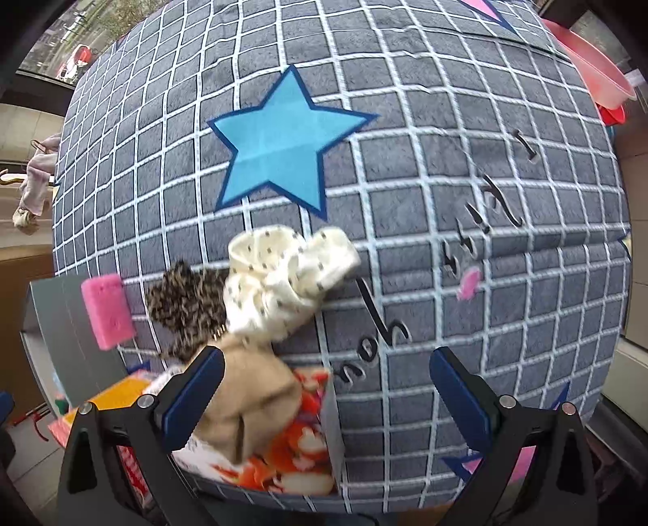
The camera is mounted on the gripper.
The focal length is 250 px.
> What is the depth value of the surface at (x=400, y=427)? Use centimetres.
around 18.5 centimetres
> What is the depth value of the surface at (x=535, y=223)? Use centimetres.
around 14.4 centimetres
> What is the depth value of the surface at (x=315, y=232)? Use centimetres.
around 17.1 centimetres
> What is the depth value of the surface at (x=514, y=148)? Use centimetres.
around 13.9 centimetres
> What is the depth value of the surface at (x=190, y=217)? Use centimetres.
around 18.4 centimetres
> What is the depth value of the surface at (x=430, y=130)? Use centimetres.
around 14.9 centimetres
